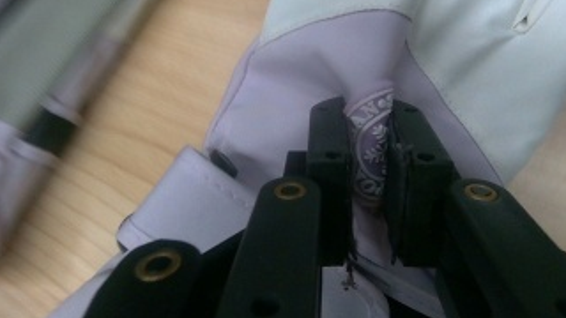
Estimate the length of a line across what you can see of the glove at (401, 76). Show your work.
Physical size ≈ 10.0 cm
Opposite edges: (271, 4), (532, 149)
Size in the image = √((532 − 271)² + (149 − 4)²) = 299 px
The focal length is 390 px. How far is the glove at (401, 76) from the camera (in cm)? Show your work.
Distance = focal length × physical size / size in the image = 390 × 10.0 / 299 = 13.0 cm
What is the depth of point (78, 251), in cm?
16.0
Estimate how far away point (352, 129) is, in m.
0.099
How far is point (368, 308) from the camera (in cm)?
8.6
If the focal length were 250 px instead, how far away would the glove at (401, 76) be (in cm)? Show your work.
Distance = focal length × physical size / size in the image = 250 × 10.0 / 299 = 8.4 cm
